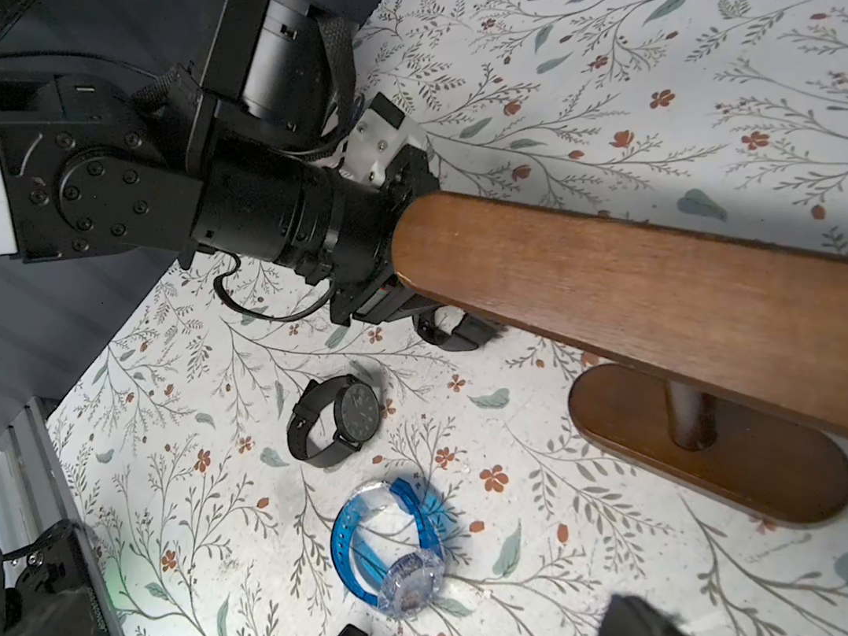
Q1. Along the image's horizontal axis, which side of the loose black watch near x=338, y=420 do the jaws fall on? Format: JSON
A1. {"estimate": "right"}

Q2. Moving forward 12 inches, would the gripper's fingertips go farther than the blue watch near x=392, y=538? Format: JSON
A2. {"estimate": true}

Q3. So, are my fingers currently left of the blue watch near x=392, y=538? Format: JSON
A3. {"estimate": true}

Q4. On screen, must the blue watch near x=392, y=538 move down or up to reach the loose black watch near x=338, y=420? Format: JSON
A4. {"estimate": "up"}

